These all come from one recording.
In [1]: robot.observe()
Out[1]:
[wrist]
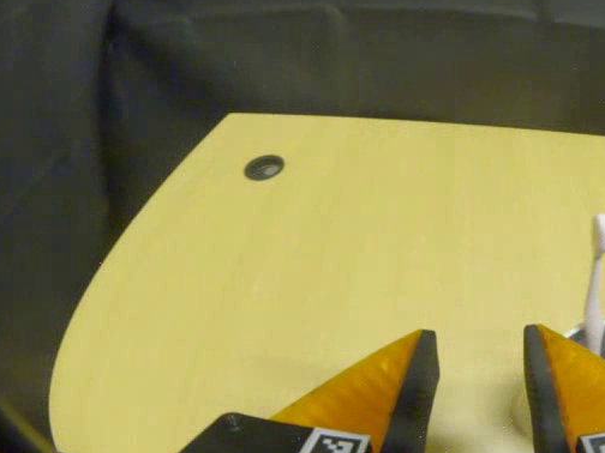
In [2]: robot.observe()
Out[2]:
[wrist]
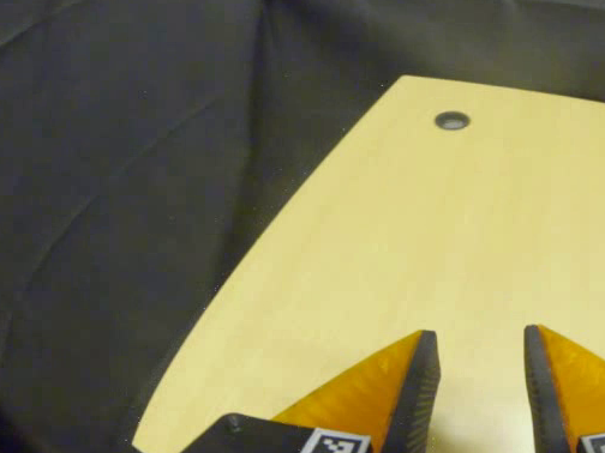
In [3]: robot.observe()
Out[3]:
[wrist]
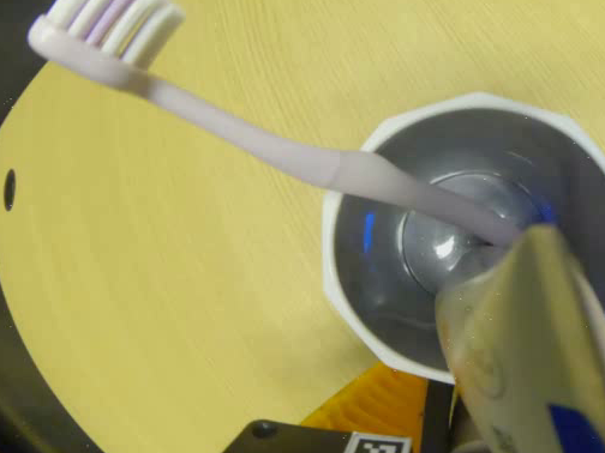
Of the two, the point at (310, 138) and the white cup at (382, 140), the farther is the point at (310, 138).
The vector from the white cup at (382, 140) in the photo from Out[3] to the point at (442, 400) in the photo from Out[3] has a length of 0.09 m.
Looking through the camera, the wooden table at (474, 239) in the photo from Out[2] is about 0.38 m away.
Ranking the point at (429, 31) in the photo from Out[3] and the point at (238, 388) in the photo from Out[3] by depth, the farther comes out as the point at (238, 388) in the photo from Out[3].
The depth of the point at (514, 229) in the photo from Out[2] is 0.37 m.
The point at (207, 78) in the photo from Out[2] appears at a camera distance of 0.83 m.
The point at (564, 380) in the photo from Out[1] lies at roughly 0.09 m from the camera.
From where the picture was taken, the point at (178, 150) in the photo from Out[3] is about 0.30 m away.
